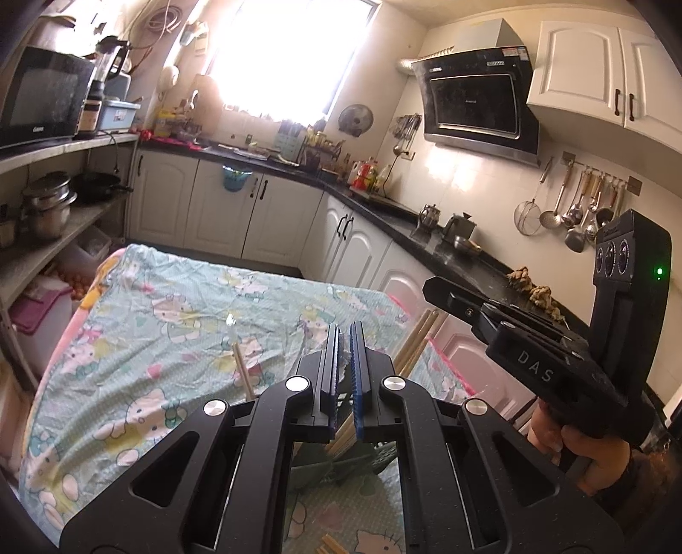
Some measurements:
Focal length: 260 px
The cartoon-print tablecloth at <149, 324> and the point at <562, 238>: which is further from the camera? The point at <562, 238>
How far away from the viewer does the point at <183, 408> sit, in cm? 25.6 cm
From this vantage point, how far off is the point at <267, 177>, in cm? 148.2 cm
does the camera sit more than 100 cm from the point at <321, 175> Yes
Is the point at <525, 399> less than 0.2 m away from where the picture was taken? No
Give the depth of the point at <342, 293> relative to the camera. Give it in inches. 27.7 in
